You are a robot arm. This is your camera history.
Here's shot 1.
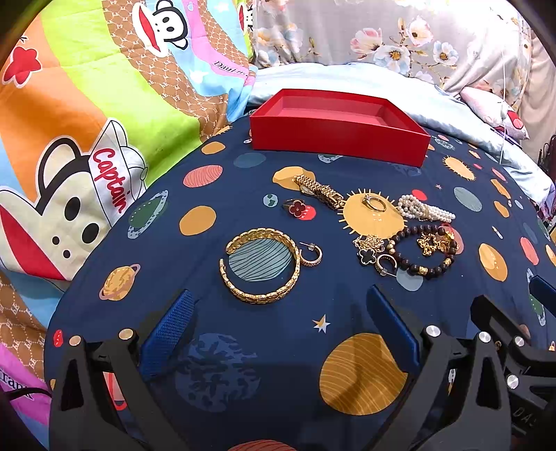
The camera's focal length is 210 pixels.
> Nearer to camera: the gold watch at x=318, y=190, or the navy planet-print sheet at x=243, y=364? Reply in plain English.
Weighing the gold watch at x=318, y=190 against the navy planet-print sheet at x=243, y=364 for camera distance, the nearer is the navy planet-print sheet.
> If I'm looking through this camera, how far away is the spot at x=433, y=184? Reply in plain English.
The range from the camera to the spot at x=433, y=184 is 8.4 inches.
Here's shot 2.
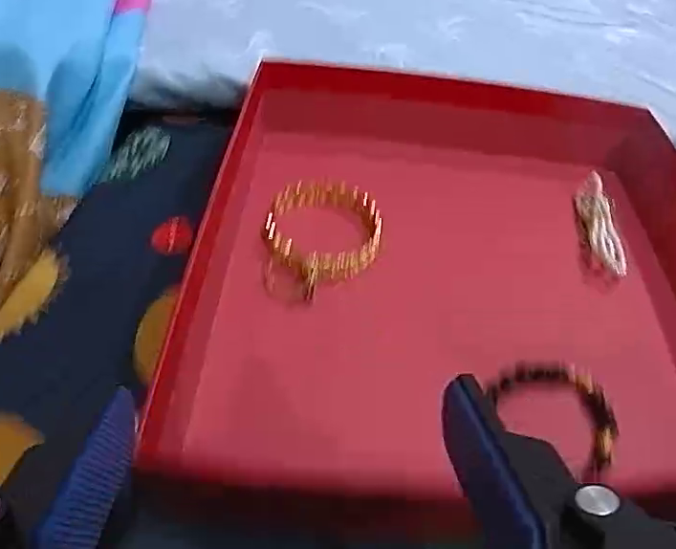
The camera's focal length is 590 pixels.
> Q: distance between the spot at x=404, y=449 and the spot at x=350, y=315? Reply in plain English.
In the real scene, the spot at x=404, y=449 and the spot at x=350, y=315 are separated by 2.6 inches, point to point.
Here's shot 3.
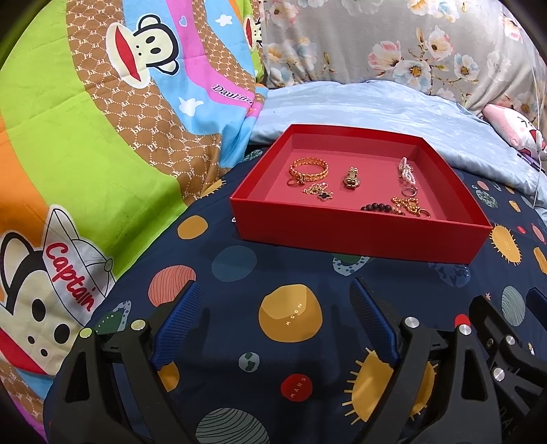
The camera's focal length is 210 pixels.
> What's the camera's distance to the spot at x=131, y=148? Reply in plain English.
The spot at x=131, y=148 lies at roughly 8.7 inches from the camera.
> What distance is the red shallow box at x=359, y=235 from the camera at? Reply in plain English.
In this image, the depth of the red shallow box at x=359, y=235 is roughly 6.1 inches.
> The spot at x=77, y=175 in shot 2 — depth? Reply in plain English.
Seen from the camera, the spot at x=77, y=175 in shot 2 lies at a depth of 11.8 inches.
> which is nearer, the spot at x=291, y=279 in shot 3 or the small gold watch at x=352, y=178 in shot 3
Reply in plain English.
Of the spot at x=291, y=279 in shot 3 and the small gold watch at x=352, y=178 in shot 3, the camera is closer to the spot at x=291, y=279 in shot 3.
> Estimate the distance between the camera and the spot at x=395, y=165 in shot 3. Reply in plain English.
The spot at x=395, y=165 in shot 3 is at a depth of 11.6 inches.
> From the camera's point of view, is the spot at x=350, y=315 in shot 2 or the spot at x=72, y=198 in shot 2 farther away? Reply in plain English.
Measured from the camera, the farther of the spot at x=72, y=198 in shot 2 and the spot at x=350, y=315 in shot 2 is the spot at x=72, y=198 in shot 2.
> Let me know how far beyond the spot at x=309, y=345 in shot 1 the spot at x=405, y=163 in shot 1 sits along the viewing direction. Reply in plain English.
How much farther the spot at x=405, y=163 in shot 1 is than the spot at x=309, y=345 in shot 1 from the camera: 5.3 inches.
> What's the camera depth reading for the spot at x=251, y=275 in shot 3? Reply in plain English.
The z-distance from the camera to the spot at x=251, y=275 in shot 3 is 6.7 inches.
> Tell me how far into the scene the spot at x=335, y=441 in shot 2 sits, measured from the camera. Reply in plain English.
The camera sees the spot at x=335, y=441 in shot 2 at a depth of 8.2 inches.
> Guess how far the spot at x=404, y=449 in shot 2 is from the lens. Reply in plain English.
In camera coordinates, the spot at x=404, y=449 in shot 2 has a depth of 8.2 inches.
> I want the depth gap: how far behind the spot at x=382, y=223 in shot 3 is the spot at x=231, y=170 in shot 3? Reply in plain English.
The difference in camera distance, the spot at x=231, y=170 in shot 3 minus the spot at x=382, y=223 in shot 3, is 7.6 inches.
